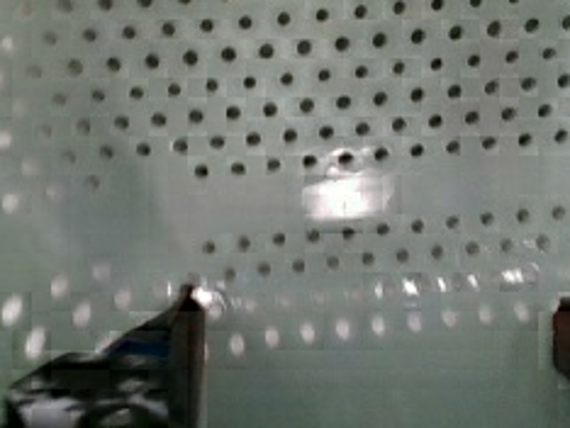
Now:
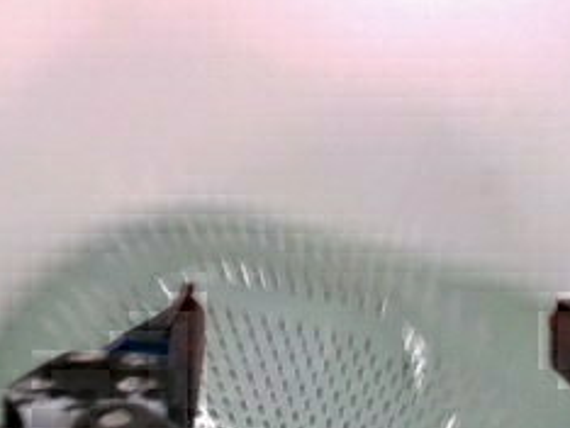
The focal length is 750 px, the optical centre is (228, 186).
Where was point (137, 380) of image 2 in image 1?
on the gripper
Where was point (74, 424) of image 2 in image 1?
on the gripper
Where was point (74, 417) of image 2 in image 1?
on the gripper
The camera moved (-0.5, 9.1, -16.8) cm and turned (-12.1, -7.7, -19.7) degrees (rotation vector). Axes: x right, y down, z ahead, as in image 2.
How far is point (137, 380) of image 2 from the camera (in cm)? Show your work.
In image 1: it moves with the camera, so can't triangulate
Depth by eye ≈ 11.8 cm
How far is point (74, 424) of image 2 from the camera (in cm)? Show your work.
In image 1: it moves with the camera, so can't triangulate
Depth by eye ≈ 10.4 cm
